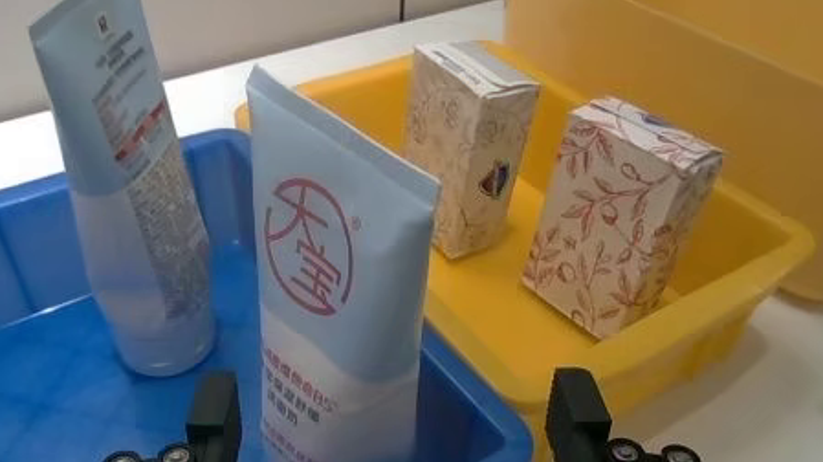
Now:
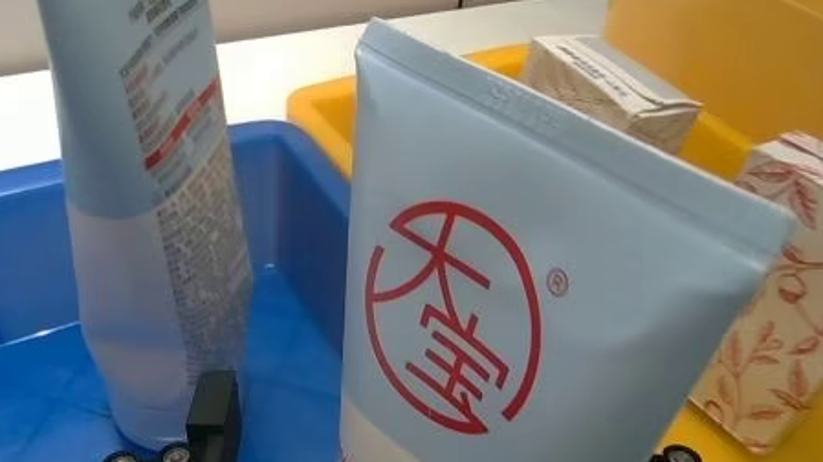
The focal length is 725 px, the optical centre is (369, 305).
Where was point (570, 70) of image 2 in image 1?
[441, 69]
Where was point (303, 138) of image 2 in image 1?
[243, 139]
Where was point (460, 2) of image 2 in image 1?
[402, 17]
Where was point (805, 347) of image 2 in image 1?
[625, 256]
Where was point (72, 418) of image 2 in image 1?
[91, 360]
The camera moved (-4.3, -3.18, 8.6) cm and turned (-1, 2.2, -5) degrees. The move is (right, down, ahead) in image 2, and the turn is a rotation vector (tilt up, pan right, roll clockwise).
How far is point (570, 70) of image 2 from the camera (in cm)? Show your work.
Match in image 1: (441, 69)
Lens distortion: small
With the camera's turn undone = (441, 69) rotated by (1, -2.2, 5) degrees = (434, 62)
Shift in x = 434 − 570 = -136 px
Pixels from centre = 434 − 369 = 65 px
Depth = (focal length × move right − pixels from centre × move ahead) / shift = (725 × (-4.3) − 65 × 8.6) / (-136) = (-3117.5 − 559) / (-136) = -3676.5 / (-136) = 27.0 cm
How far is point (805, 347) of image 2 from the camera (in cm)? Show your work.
Match in image 1: (625, 256)
Lens distortion: small
With the camera's turn undone = (625, 256) rotated by (1, -2.2, 5) degrees = (598, 265)
Shift in x = 598 − 805 = -207 px
Pixels from centre = 598 − 369 = 229 px
Depth = (focal length × move right − pixels from centre × move ahead) / shift = (725 × (-4.3) − 229 × 8.6) / (-207) = (-3117.5 − 1969.4) / (-207) = -5086.9 / (-207) = 24.6 cm
